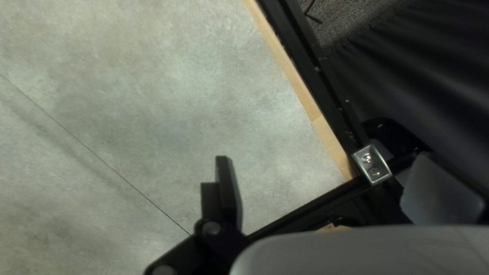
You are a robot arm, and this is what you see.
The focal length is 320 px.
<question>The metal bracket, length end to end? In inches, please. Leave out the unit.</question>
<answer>1.3</answer>
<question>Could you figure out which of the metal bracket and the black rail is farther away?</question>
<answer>metal bracket</answer>
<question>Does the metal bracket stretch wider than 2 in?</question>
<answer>no</answer>
